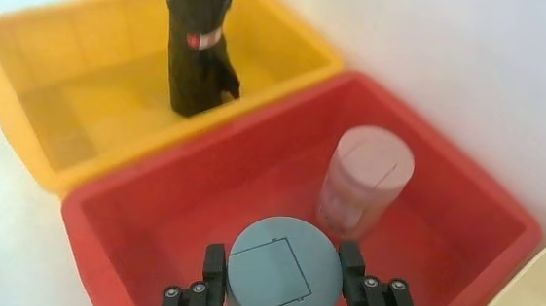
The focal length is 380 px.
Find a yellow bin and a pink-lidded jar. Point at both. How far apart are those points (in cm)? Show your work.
Yellow bin: pixel (61, 106), depth ≈ 33.4 cm
Pink-lidded jar: pixel (364, 179), depth ≈ 22.7 cm
Gap across the image ≈ 24.7 cm
Depth gap = 33.4 - 22.7 = 10.7 cm
Straight-line distance = sqrt(gap across the image^2 + depth gap^2) = sqrt(24.7^2 + 10.7^2) = 26.9 cm
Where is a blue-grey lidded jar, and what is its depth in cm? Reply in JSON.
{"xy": [283, 275], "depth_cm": 16.2}
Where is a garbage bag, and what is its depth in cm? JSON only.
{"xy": [197, 28], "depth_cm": 26.2}
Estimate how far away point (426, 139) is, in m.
0.274
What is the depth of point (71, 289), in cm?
24.8
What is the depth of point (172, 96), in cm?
33.0
